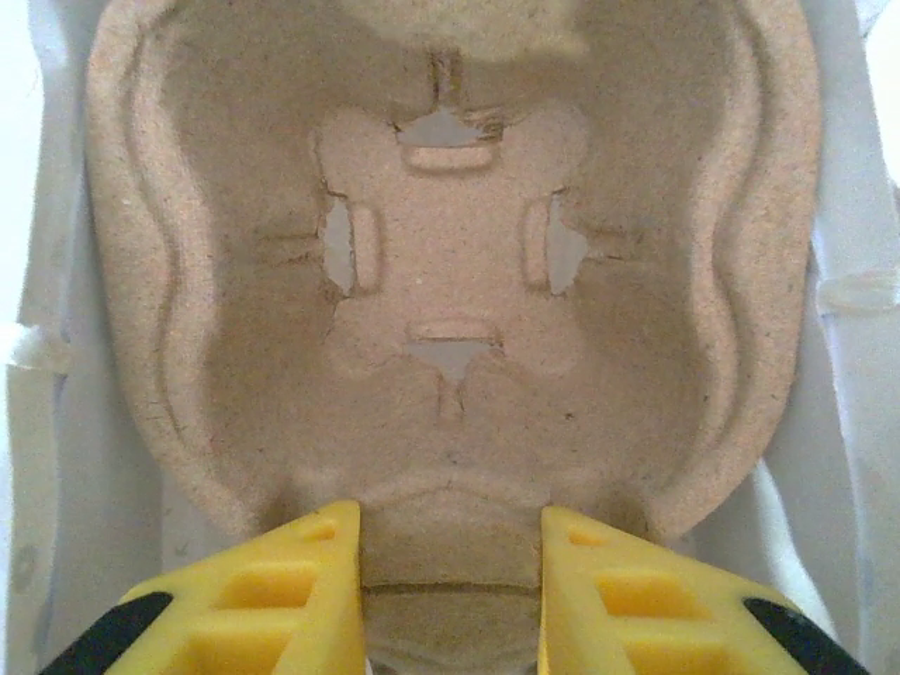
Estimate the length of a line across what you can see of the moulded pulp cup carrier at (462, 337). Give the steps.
Real size ≈ 10.2 cm
Opposite edges: (113, 337), (796, 337)
Size in the image = 796 - 113 = 683 px
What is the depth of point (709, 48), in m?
0.080
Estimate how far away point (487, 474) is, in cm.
9.3
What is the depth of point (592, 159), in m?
0.108
